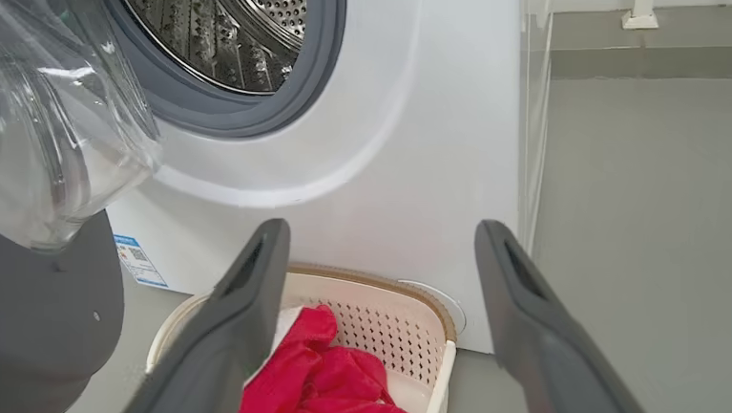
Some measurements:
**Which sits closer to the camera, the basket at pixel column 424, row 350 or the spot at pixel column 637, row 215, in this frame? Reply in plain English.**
Of the two, the basket at pixel column 424, row 350 and the spot at pixel column 637, row 215, the one nearest the camera is the basket at pixel column 424, row 350.

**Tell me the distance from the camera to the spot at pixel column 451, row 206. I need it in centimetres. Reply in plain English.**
Looking through the camera, the spot at pixel column 451, row 206 is about 43.1 cm away.

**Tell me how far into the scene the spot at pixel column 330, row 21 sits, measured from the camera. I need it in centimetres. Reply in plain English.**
From where the picture was taken, the spot at pixel column 330, row 21 is about 37.2 cm away.

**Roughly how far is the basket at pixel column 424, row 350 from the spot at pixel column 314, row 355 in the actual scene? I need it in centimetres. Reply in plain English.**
The 3D distance between the basket at pixel column 424, row 350 and the spot at pixel column 314, row 355 comes to 12.3 cm.

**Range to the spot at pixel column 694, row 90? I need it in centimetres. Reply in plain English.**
From where the picture was taken, the spot at pixel column 694, row 90 is about 98.6 cm away.

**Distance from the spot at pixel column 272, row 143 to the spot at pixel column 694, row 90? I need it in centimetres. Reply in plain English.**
The direct distance between the spot at pixel column 694, row 90 and the spot at pixel column 272, row 143 works out to 96.0 cm.

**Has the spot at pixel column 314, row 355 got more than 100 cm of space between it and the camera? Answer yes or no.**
No

